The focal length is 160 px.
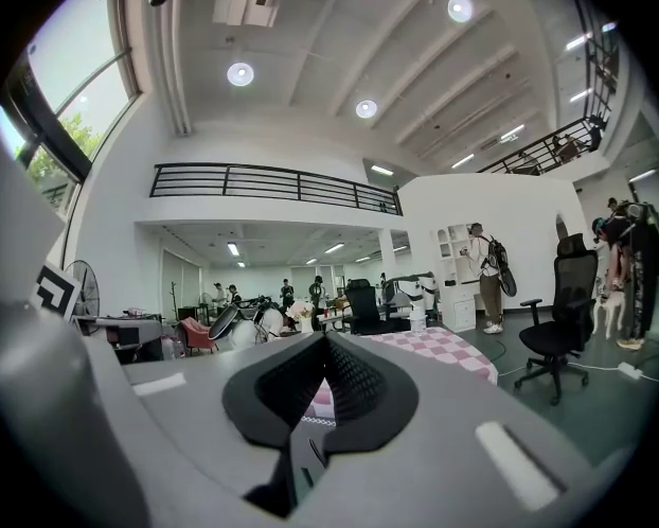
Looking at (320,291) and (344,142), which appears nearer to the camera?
(320,291)

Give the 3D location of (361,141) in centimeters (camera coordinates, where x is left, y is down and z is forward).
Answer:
(-102.6, -382.6, 419.6)

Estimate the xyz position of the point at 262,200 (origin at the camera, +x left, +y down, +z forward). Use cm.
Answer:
(126.2, -117.7, 273.3)

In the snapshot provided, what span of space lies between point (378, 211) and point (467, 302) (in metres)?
2.923

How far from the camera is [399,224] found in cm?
408.8

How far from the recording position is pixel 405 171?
4.735m

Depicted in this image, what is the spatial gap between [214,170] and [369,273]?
241.28 inches

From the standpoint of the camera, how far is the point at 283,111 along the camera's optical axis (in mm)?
3173

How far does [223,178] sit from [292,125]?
2488 mm

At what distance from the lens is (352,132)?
409.6cm

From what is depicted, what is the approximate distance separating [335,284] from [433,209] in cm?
459.7

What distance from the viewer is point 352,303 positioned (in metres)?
2.443

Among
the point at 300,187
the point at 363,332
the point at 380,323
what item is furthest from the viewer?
the point at 300,187

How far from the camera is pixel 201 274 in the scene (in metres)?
4.803

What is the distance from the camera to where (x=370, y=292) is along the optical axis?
99.70 inches

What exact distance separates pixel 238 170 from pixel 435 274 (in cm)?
470.4

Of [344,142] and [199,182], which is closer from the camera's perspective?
[199,182]

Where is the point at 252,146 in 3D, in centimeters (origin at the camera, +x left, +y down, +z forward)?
(182.2, -276.7, 303.1)

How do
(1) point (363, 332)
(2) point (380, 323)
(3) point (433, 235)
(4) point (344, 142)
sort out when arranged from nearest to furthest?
1. (1) point (363, 332)
2. (2) point (380, 323)
3. (3) point (433, 235)
4. (4) point (344, 142)

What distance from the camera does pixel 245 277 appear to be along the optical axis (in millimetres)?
5504

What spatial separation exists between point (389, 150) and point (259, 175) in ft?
14.368

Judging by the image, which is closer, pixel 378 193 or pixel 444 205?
pixel 444 205

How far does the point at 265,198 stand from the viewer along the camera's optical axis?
2.762 m
